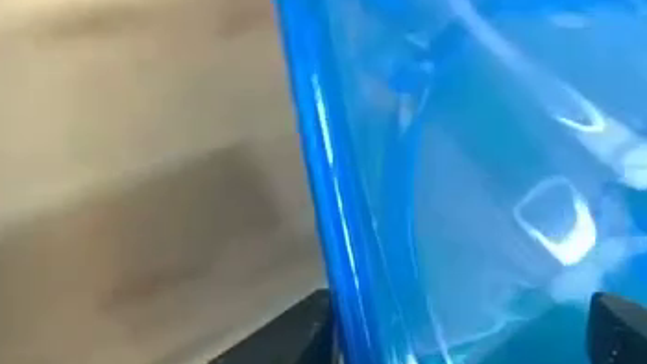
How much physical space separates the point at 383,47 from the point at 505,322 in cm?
6.3

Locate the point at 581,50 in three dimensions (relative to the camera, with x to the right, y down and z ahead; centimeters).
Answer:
(6.5, -3.4, 14.5)

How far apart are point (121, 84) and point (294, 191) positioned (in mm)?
51

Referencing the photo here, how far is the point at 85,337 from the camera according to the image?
0.14 metres

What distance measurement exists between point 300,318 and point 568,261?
0.07 metres

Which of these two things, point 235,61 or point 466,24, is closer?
point 466,24

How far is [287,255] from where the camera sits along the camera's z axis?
0.544ft

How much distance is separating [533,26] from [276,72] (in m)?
0.08

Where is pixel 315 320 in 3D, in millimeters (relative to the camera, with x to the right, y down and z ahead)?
(-1, 21, 90)

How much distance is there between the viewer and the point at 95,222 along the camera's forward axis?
145 mm

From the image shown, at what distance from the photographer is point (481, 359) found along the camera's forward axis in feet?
0.38

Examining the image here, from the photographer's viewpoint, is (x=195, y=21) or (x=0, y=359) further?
(x=195, y=21)

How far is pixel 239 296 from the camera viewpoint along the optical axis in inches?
6.13

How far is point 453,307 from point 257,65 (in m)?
0.10

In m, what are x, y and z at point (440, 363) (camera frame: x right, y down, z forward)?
(0.023, 0.035, 0.112)

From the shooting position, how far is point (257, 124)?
17.4 cm

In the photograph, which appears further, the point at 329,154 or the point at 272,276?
the point at 272,276

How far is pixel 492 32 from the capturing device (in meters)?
0.14

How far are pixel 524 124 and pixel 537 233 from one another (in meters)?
0.03

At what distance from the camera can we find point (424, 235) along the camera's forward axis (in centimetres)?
12.0

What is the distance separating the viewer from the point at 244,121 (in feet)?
0.56
